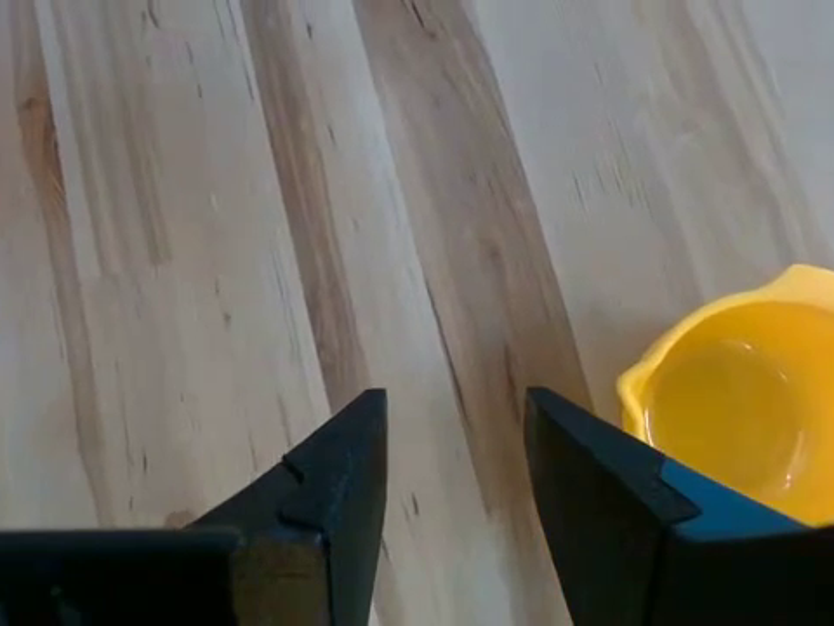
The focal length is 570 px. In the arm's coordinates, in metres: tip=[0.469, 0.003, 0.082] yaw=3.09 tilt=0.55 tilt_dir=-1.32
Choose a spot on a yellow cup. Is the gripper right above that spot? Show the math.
Yellow cup: pixel (777, 393)
Where the gripper would land: (485, 409)
Gap right in the image ≈ 0.092 m
Gap up in the image ≈ 0.006 m
Image right, in the arm's axes = (cos(yaw), sin(yaw)) = (cos(3.09), sin(3.09)) = (-0.999, 0.052)
Image up, in the arm's axes = (-sin(yaw), cos(yaw)) = (-0.052, -0.999)
Move = gap right × image right + gap up × image up = 0.092 × (-0.999, 0.052) + 0.006 × (-0.052, -0.999) = (-0.092, -0.001) m
Goal = tip + move = (0.469, 0.003) + (-0.092, -0.001) = (0.377, 0.002) m
Distance to move = √((-0.092)² + (-0.001)²) = 0.092 m
Lined up (within 0.02 m)? 0.092 ≥ 0.02, so no
